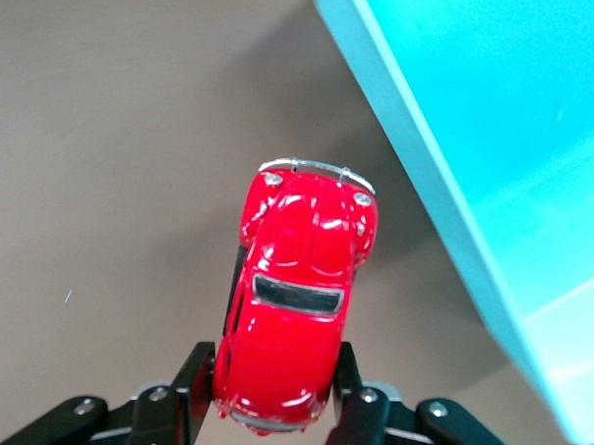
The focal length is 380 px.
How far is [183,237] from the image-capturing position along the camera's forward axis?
0.27 m

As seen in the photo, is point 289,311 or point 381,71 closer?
point 289,311

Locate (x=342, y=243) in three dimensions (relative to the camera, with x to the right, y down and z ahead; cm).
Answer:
(1.5, 0.7, 12.4)

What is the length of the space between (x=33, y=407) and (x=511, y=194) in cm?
41.2

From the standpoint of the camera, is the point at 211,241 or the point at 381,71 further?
the point at 211,241

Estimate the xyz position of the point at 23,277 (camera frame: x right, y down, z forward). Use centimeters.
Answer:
(-19.6, 4.0, 27.2)

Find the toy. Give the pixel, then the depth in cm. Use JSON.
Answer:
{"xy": [296, 310], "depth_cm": 12.1}

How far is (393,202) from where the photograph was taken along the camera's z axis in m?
0.28

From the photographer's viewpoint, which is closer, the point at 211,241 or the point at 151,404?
the point at 151,404

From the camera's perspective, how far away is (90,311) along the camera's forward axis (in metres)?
0.29

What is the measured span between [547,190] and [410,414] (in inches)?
9.30

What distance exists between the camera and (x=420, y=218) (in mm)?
282

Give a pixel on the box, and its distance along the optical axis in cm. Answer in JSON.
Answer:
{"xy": [494, 135], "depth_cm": 26.0}

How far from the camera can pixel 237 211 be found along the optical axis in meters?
0.27

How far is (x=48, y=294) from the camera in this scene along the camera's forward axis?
278mm

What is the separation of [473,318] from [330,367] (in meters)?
0.24

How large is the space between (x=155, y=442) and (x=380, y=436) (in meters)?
0.05

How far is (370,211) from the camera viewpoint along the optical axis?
13.4 cm

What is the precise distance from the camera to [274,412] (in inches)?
4.69
